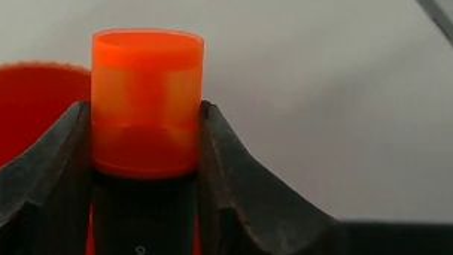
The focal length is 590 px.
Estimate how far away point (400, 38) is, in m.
0.269
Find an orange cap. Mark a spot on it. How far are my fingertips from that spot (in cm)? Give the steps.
Where the fingertips would meet: pixel (145, 119), depth ≈ 14.9 cm
Orange cap: pixel (146, 70), depth ≈ 12.7 cm
Ahead = object depth - fingertip depth = 12.7 - 14.9 = -2.2 cm
Right of the fingertips ≈ 0.1 cm
Down from the fingertips ≈ -1.3 cm
Distance = √(ahead² + right² + down²) = √((-2.2)² + 0.1² + (-1.3)²) = 2.6 cm
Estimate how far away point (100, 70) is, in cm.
13.2
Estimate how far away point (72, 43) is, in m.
0.314
